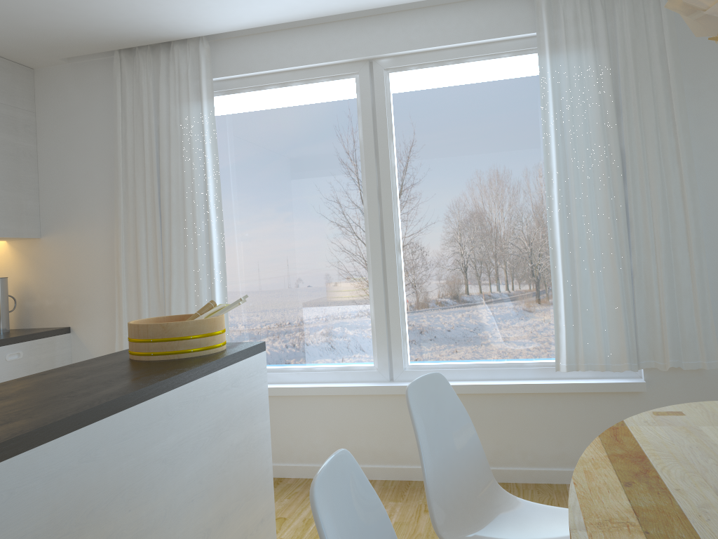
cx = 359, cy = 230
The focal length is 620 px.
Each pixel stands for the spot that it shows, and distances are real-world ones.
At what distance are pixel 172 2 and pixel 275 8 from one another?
1.82ft

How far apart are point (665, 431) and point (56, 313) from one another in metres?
3.72

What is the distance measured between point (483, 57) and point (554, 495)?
2.41 meters

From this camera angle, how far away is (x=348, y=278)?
3754mm

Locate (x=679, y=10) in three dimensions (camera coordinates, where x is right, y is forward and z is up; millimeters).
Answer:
(622, 1202, 426)

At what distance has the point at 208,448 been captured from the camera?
2.13m

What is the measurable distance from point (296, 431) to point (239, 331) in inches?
27.9

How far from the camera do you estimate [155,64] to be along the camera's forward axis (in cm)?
397

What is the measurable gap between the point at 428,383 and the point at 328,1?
2.31 metres

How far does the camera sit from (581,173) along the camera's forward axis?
3.28 m

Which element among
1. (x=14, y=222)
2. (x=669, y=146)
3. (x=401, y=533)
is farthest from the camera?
(x=14, y=222)

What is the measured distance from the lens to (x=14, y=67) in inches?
160

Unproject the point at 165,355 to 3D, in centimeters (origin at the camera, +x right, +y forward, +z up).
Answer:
(-72, 232, -47)

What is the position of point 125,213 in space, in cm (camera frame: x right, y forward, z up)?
(-149, 396, 11)

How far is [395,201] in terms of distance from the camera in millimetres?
3683

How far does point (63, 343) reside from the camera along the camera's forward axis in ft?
13.2

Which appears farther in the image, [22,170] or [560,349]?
[22,170]

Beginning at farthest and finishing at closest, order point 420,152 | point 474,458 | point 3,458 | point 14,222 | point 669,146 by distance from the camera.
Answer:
point 14,222 → point 420,152 → point 669,146 → point 474,458 → point 3,458

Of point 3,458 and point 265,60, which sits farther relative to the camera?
point 265,60

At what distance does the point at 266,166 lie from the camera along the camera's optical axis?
3899 mm

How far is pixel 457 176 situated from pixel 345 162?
0.68 m

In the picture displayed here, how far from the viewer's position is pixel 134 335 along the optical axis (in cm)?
236

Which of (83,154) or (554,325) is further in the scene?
(83,154)
